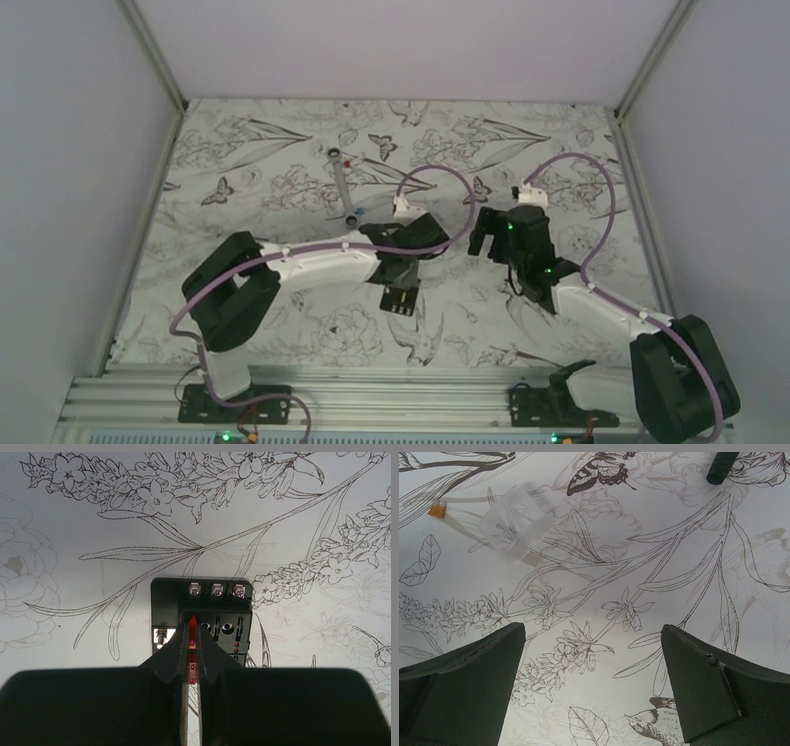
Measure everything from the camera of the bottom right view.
remaining end effector advance to the small orange fuse at [438, 509]: 7 inches
the small orange fuse at [438, 509] lateral side vs the fingertips: Left
